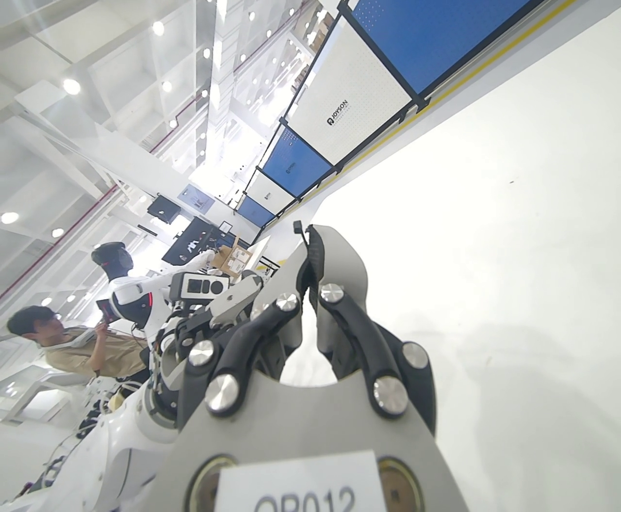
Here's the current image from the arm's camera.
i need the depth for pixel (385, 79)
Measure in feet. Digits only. 6.7
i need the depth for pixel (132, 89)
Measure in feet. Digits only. 14.4
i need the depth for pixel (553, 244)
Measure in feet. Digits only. 0.5
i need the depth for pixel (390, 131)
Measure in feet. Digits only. 7.9
